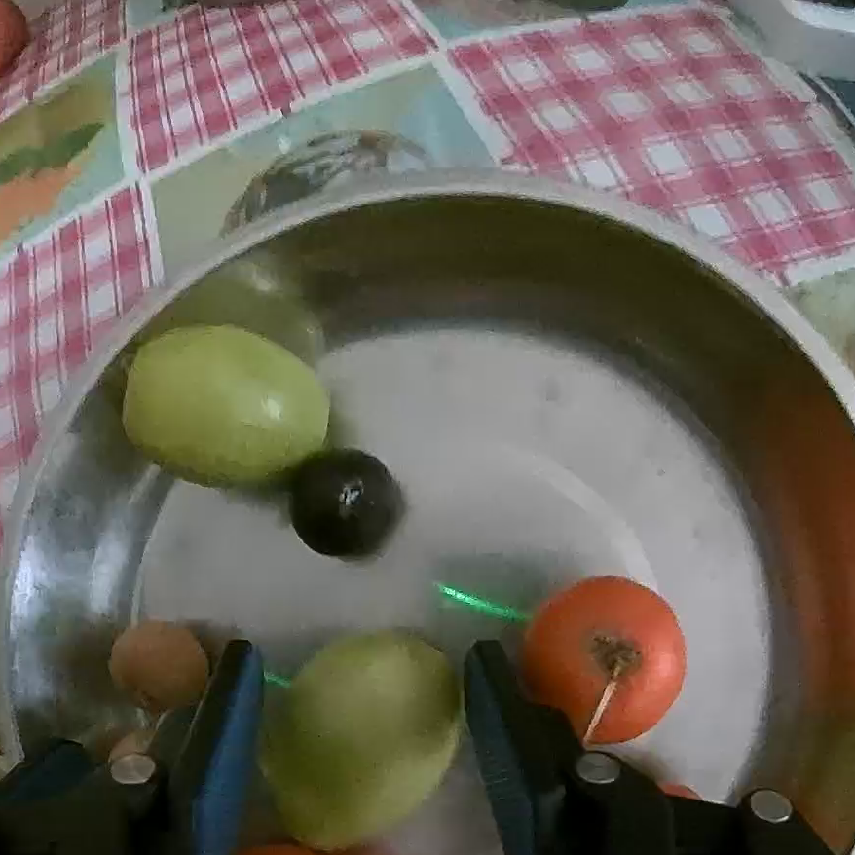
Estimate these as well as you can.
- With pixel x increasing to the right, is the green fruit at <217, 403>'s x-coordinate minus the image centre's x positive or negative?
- Negative.
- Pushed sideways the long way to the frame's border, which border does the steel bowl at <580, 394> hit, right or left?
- Left.
